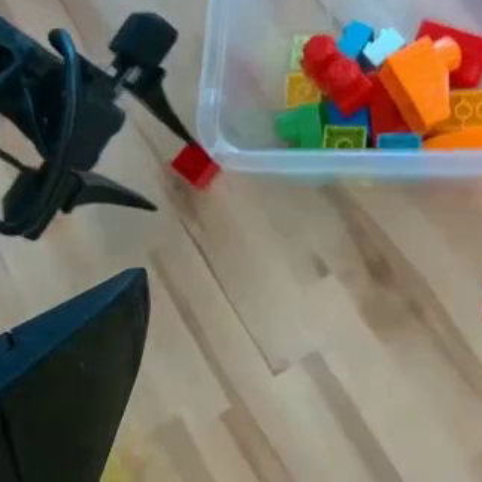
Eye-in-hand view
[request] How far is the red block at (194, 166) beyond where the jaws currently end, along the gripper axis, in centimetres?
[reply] 32.2 centimetres
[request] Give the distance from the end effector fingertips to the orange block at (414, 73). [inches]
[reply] 11.7 inches
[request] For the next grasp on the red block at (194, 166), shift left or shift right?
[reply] Left
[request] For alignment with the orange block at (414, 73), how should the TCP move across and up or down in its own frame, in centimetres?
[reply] Right: 8.7 centimetres, then up: 2.6 centimetres
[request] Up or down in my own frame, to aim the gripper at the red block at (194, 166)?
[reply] Down
